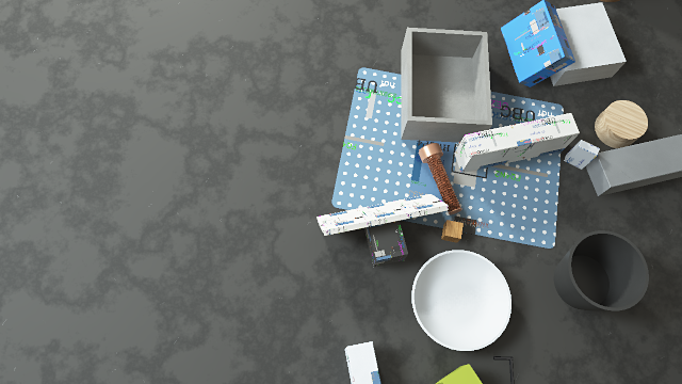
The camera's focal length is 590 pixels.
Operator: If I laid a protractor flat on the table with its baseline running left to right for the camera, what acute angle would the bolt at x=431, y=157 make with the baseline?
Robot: 71 degrees
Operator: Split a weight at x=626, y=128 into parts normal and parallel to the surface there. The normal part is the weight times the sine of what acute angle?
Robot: 90 degrees
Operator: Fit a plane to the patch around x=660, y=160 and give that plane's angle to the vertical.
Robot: 90 degrees
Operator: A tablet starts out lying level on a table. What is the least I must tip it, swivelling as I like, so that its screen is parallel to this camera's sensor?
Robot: 20 degrees
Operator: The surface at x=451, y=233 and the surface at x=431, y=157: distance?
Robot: 0.11 m
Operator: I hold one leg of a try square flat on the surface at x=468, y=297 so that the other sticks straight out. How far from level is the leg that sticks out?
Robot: 90 degrees
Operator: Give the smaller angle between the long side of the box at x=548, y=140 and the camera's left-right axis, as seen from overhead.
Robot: 14 degrees
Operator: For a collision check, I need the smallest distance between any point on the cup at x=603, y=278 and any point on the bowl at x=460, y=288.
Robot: 0.07 m
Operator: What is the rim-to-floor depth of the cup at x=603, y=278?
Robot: 0.07 m
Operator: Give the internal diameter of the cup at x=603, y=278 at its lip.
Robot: 0.09 m
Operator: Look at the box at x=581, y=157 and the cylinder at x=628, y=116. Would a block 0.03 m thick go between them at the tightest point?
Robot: yes
